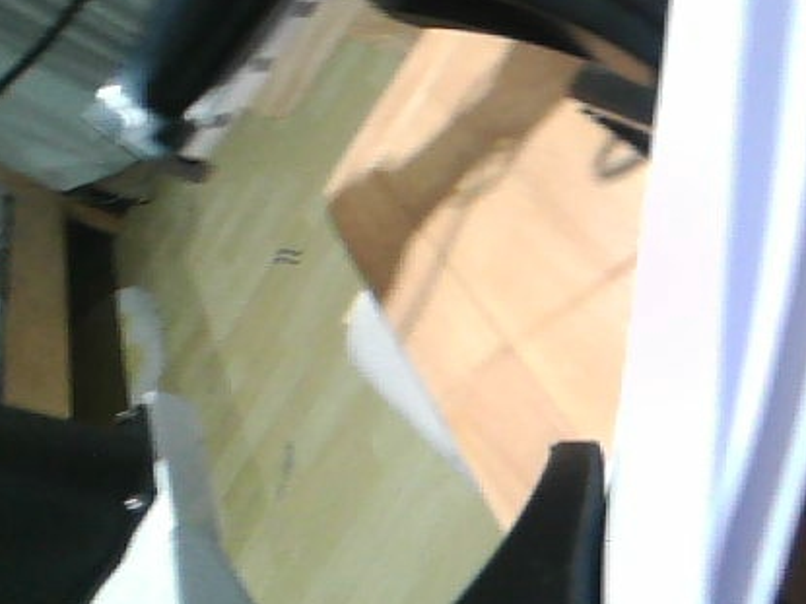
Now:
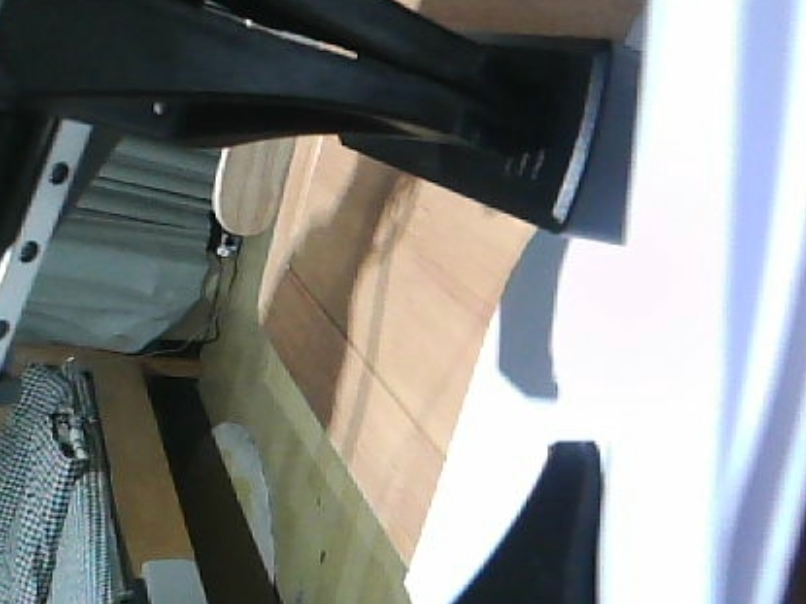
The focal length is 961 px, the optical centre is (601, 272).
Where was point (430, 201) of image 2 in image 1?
[560, 150]
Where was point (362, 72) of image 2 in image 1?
hidden
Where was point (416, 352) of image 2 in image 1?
[514, 274]
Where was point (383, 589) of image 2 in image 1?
[255, 492]
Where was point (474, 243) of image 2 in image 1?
[603, 198]
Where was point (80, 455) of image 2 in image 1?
out of view
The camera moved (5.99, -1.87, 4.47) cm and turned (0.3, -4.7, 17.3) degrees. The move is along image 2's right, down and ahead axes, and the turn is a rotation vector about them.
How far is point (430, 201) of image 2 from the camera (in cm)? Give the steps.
Match in image 1: (560, 150)
Lens distortion: small
With the camera's turn undone = (560, 150) rotated by (-0.3, 4.7, -17.3) degrees = (604, 161)
Shift in x = 604 - 430 = 174 px
Pixels from centre = 604 - 601 = 3 px
Depth = (focal length * move right - pixels from centre * move ahead) / shift = (961 * 5.99 - 3 * 4.47) / 174 = (5756.39 - 13.41) / 174 = 5742.98 / 174 = 33.0 cm
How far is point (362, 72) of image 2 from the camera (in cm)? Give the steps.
Match in image 1: hidden, so can't triangulate
Estimated depth ~ 14.0 cm
